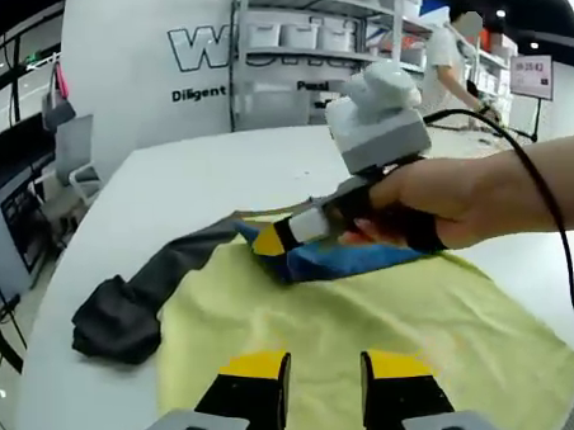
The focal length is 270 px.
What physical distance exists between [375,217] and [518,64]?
2498mm

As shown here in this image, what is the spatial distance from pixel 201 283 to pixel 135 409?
141 mm

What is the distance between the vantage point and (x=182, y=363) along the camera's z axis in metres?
0.178

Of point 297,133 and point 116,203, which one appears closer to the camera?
point 116,203

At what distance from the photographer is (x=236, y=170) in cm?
60.4

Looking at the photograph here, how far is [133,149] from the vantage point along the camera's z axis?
2262 mm

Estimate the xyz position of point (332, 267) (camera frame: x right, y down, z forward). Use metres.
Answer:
(0.047, 0.055, 0.278)

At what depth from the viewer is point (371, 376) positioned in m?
0.081

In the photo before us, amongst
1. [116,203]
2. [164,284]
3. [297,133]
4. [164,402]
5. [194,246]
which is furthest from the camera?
[297,133]

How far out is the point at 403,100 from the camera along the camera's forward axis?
16.2cm

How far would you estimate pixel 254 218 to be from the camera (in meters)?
0.388

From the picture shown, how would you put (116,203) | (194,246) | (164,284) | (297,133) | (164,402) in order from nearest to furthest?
1. (164,402)
2. (164,284)
3. (194,246)
4. (116,203)
5. (297,133)

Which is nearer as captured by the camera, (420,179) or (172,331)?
(420,179)

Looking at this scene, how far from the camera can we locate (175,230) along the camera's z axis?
0.374 meters

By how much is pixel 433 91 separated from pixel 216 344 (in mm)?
1644

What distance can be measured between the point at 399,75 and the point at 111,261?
384 mm

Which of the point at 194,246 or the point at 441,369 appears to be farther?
the point at 194,246

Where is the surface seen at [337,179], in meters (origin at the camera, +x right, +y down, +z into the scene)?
(0.100, -0.072, 0.535)

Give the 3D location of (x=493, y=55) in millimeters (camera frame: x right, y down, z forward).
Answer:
(3498, -2976, 3079)

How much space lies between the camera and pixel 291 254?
0.921 feet

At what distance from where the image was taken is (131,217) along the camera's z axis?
16.52 inches

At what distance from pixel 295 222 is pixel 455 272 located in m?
0.208

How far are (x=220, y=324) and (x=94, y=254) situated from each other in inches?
10.15
